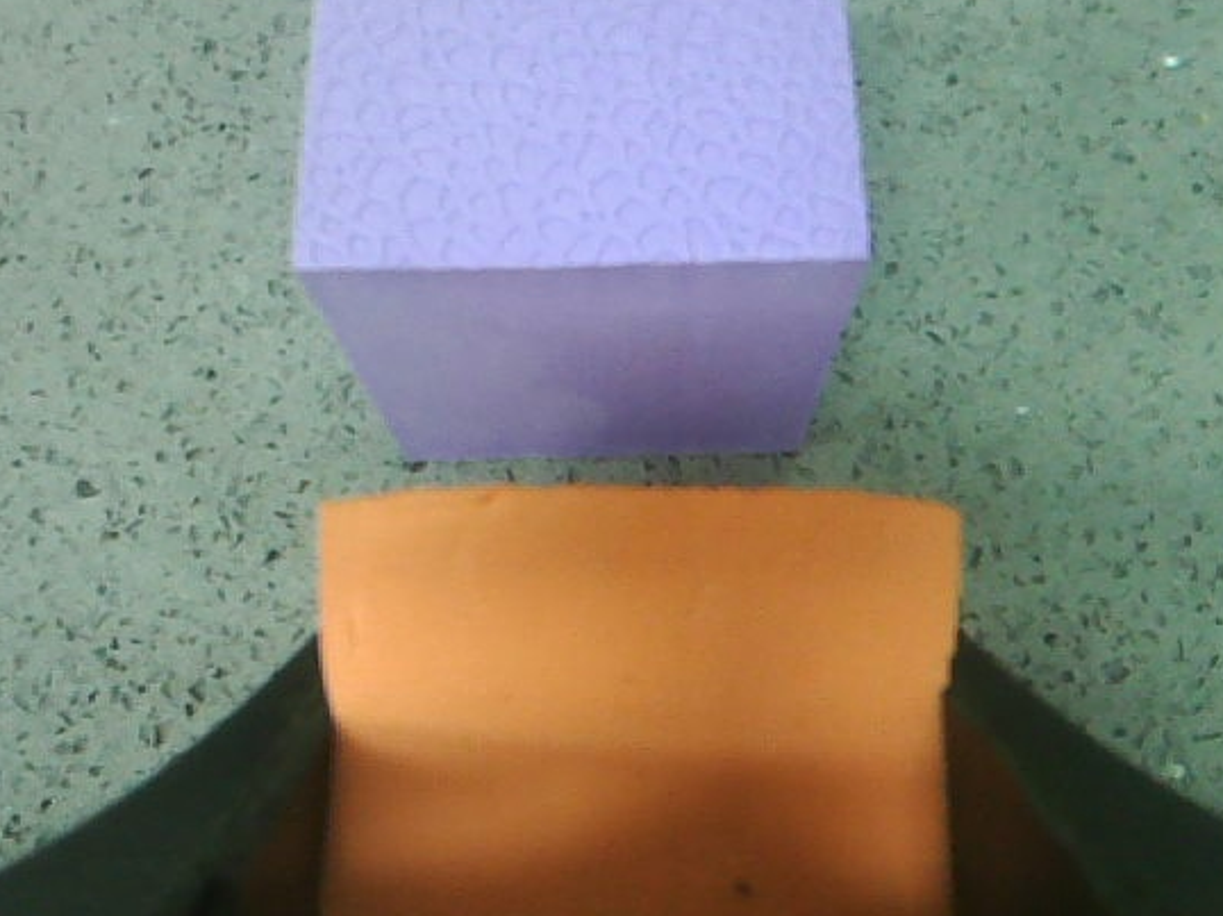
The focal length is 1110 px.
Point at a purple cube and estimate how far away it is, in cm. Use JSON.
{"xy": [583, 235], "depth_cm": 11.6}
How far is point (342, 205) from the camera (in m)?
0.12
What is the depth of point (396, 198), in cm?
11.8
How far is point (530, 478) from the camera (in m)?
0.17
